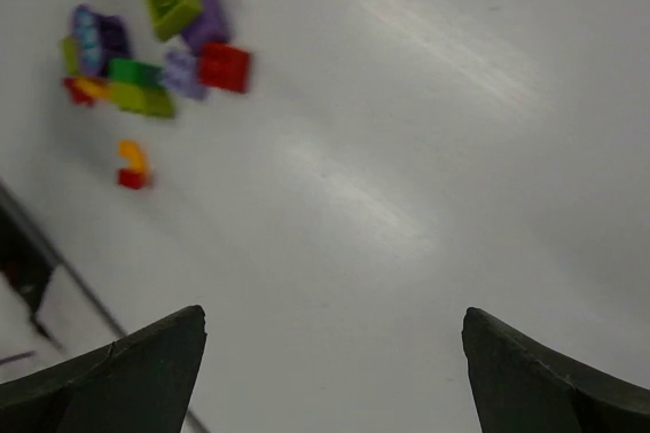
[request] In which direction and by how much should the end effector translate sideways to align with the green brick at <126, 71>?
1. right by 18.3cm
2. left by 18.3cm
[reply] 2. left by 18.3cm
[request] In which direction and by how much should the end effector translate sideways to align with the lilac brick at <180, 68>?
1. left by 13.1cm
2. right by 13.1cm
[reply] 1. left by 13.1cm
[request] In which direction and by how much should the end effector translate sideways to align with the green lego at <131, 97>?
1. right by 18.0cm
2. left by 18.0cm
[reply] 2. left by 18.0cm
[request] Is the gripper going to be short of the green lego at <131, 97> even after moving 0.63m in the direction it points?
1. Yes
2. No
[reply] 2. No
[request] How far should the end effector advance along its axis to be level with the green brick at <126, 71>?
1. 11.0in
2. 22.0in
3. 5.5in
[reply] 1. 11.0in
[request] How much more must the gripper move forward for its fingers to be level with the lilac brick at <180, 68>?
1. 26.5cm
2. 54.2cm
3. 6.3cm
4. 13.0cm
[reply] 1. 26.5cm
